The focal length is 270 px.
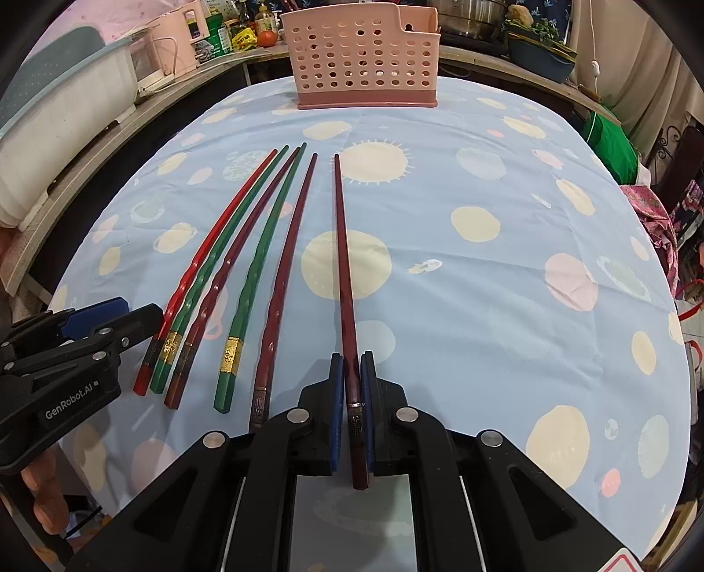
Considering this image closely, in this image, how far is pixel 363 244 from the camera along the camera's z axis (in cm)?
16.6

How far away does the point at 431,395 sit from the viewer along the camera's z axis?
0.118m

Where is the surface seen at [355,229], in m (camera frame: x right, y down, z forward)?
(0.001, -0.043, 0.173)

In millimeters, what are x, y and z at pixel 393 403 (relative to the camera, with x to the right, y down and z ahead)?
(13, 34, 82)

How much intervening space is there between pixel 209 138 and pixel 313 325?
31.9cm

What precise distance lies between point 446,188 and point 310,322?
141mm

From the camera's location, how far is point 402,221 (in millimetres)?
174

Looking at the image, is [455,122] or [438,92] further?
[438,92]

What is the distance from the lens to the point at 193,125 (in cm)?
33.3

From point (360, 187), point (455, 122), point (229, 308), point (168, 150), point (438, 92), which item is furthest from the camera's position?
point (438, 92)

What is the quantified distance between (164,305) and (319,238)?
0.117 m

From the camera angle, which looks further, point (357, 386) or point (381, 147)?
point (381, 147)

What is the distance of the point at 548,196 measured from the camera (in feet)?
0.595

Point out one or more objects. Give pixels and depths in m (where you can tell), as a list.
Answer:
- back counter (235, 64)
- blue planet-print tablecloth (484, 309): 0.137 m
- pink perforated utensil basket (365, 56)

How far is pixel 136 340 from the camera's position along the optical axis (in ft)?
0.372

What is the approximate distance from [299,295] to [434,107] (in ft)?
0.985

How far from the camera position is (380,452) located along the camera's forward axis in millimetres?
63

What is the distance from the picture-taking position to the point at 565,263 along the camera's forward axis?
14.7cm
